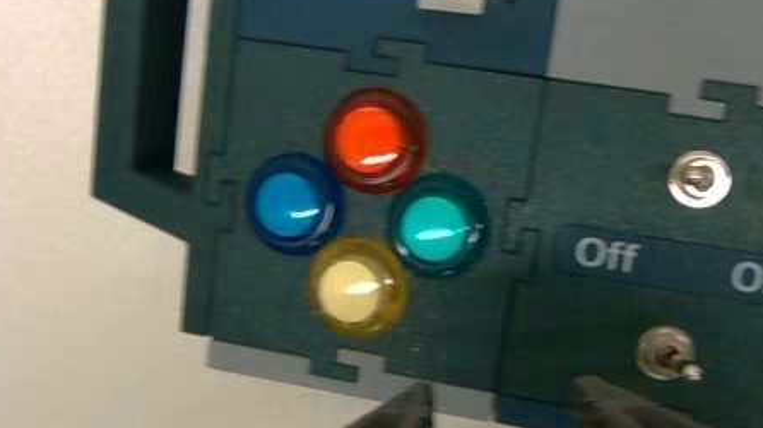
I'm about to grab the bottom switch. How wide is it?
0.7 inches

